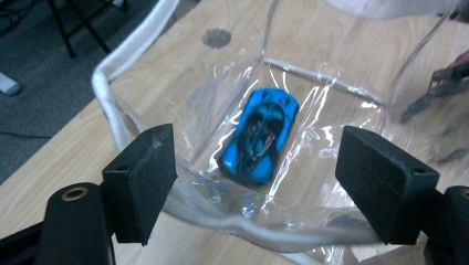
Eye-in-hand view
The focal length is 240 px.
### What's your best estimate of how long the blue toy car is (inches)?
5.0

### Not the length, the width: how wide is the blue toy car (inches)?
2.4

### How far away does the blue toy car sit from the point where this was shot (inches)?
11.1

